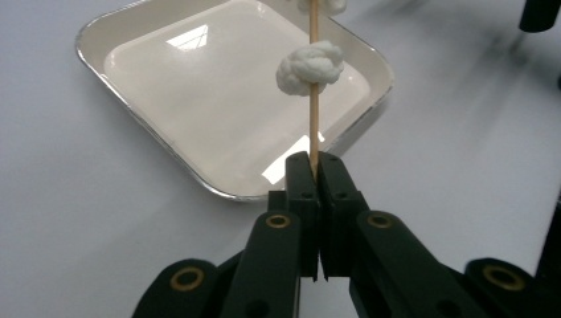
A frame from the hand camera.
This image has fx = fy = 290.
Query: Where along the depth axis is pixel (105, 129), counting from the camera?
(A) 23.8cm
(B) 15.2cm
(C) 6.1cm
(D) 9.6cm
Result: B
Query: Tell me how far into the scene pixel (87, 182) sits, measured from the camera.
(A) 13.6cm
(B) 26.8cm
(C) 19.1cm
(D) 37.7cm
Result: A
Query: How far is pixel (424, 130) located from pixel (105, 129)?
(A) 58.1cm
(B) 33.6cm
(C) 100.3cm
(D) 19.5cm
Result: D
Query: Any idea how far pixel (87, 182) is from pixel (537, 176)?
(A) 44.8cm
(B) 26.9cm
Result: B
